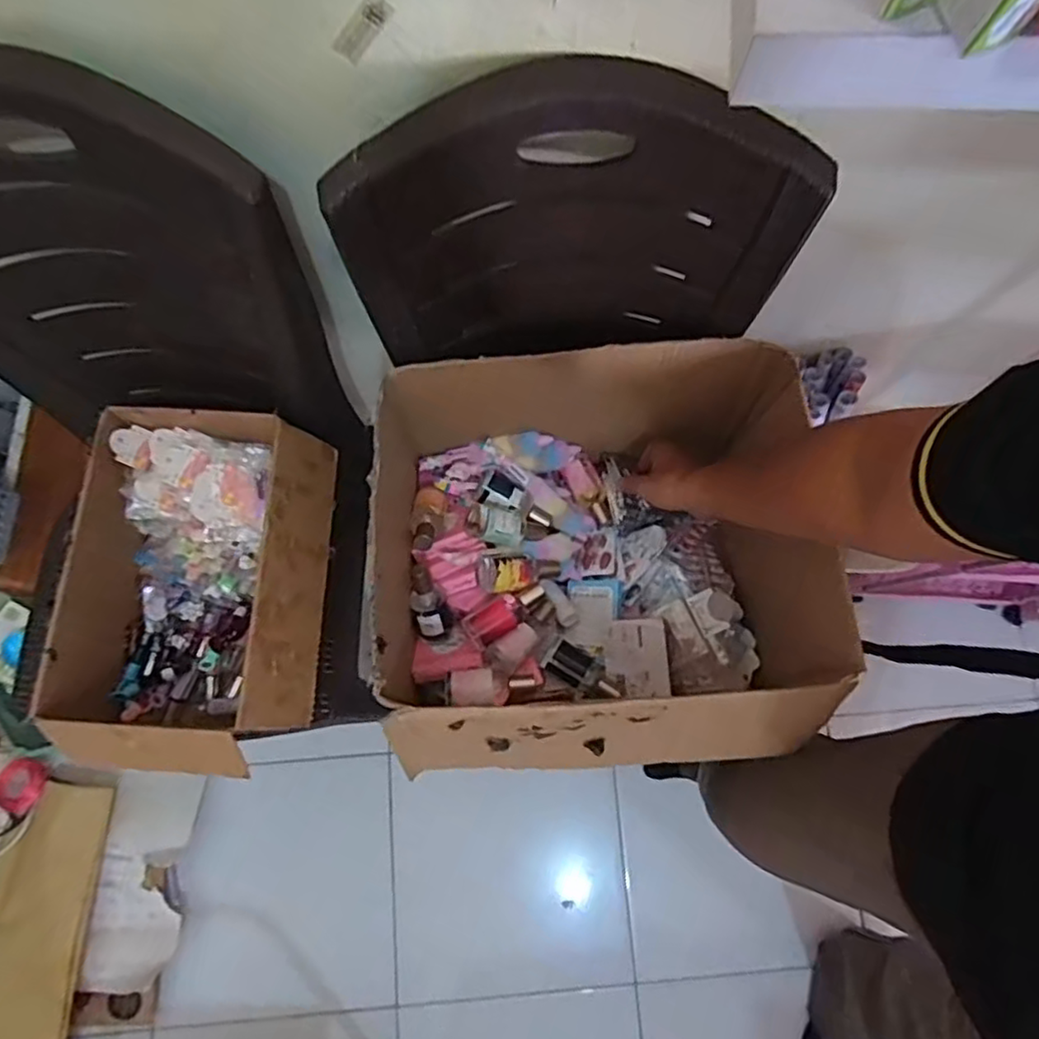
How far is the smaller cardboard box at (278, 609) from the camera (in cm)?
73.4
